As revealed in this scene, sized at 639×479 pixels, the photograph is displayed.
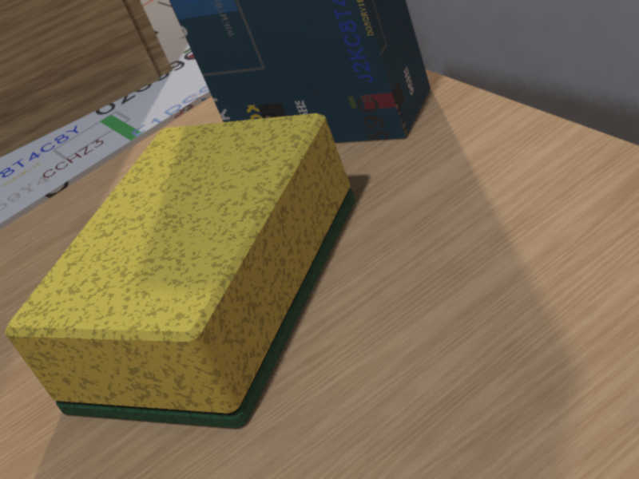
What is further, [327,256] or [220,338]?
[327,256]

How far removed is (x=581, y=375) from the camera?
255 millimetres

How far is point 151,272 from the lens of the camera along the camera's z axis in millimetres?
287

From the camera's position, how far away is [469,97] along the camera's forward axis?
38.9cm

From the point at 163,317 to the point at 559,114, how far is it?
0.776 meters

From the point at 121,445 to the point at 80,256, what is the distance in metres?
0.065

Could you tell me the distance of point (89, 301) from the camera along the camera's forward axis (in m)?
0.286

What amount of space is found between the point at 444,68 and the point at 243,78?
29.68 inches

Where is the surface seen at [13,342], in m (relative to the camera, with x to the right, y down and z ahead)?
(-0.097, 0.032, 0.290)

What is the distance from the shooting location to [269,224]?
0.295m

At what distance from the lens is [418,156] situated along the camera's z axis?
14.42 inches

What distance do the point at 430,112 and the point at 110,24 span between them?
189 mm

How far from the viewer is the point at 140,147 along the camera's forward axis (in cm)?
45.2

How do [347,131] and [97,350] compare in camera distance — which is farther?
[347,131]

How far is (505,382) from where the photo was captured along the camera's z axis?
0.261 metres

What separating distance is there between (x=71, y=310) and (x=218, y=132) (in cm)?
9.6

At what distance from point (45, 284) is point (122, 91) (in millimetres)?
219

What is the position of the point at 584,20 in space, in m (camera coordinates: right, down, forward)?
(0.246, -0.204, 0.851)

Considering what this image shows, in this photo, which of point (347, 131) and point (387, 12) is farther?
point (347, 131)

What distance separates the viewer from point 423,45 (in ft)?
3.664

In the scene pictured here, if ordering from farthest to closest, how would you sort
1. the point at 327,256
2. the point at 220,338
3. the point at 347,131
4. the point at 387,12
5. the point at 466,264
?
1. the point at 347,131
2. the point at 387,12
3. the point at 327,256
4. the point at 466,264
5. the point at 220,338

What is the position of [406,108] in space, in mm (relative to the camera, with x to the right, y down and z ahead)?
(36, -54, 379)

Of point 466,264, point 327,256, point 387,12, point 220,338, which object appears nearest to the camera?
point 220,338
